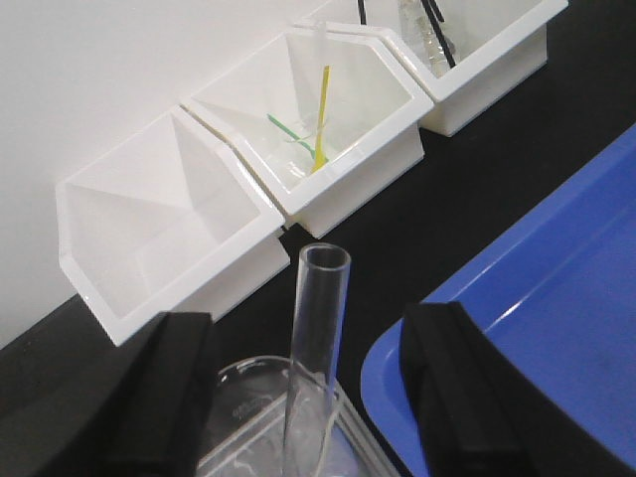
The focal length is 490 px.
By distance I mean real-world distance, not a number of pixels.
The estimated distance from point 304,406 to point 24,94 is 17 inches.
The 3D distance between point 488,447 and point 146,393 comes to 2 inches.
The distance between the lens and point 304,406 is 8 inches.
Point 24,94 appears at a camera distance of 19 inches.
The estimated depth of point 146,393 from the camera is 3 inches.
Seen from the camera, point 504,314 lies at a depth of 12 inches.
